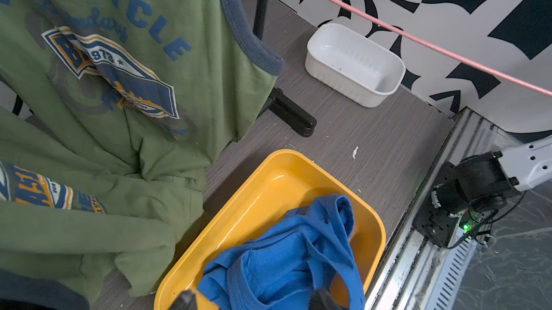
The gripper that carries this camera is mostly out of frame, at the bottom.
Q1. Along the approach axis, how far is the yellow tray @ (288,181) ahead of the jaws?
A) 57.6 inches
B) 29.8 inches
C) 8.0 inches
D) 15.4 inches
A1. D

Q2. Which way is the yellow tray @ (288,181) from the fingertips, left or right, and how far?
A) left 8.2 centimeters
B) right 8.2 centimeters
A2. B

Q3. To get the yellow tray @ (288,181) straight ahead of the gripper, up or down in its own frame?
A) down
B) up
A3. A

